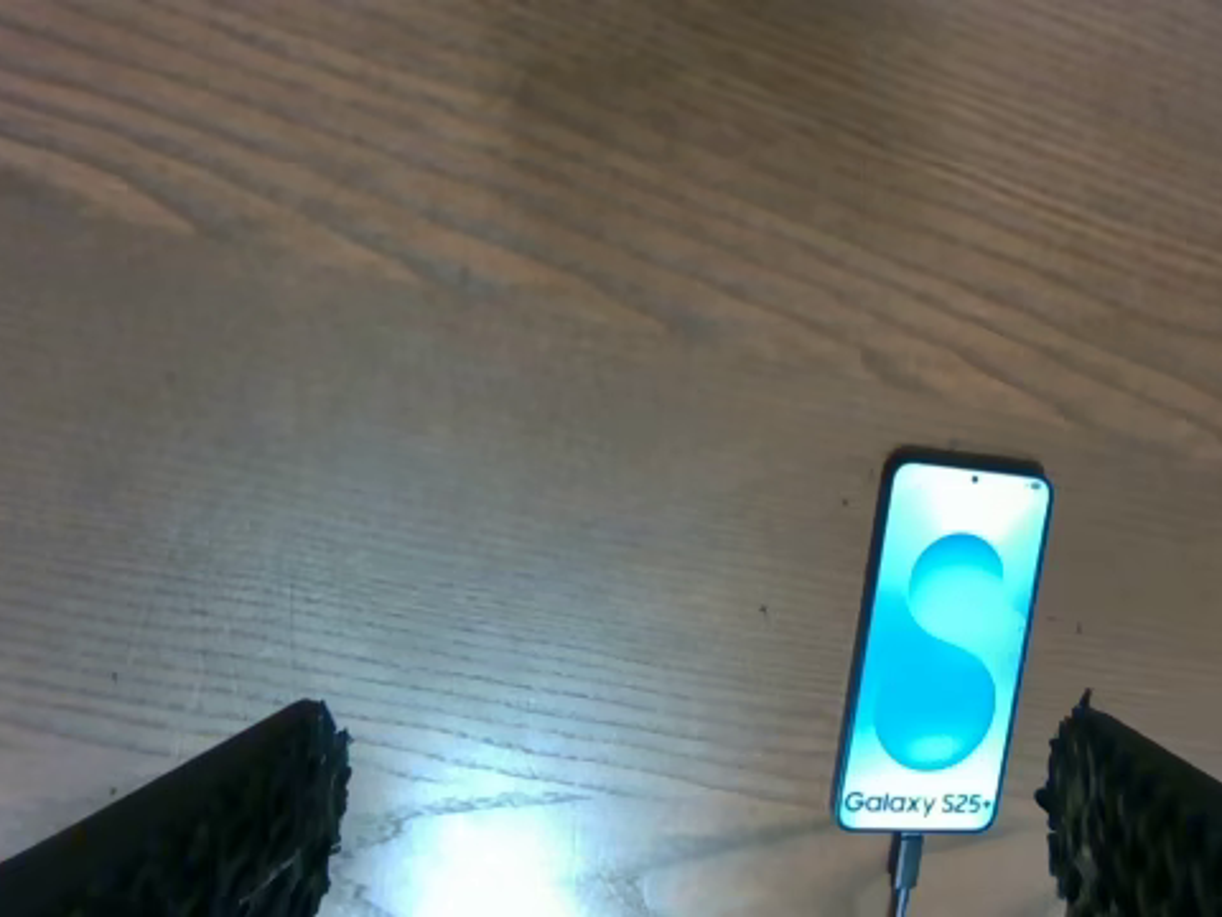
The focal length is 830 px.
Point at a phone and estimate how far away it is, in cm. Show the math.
Pixel: (961, 523)
Opposite edges: (910, 832), (972, 457)
Size in pixels = sqrt((972 - 910)^2 + (832 - 457)^2) = 380 px
Actual size: about 16.0 cm
Distance from the camera = focal length * actual size / size in pixels = 830 * 16.0 / 380 = 34.9 cm
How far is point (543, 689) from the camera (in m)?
0.312
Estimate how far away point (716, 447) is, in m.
0.317
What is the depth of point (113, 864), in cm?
6.0
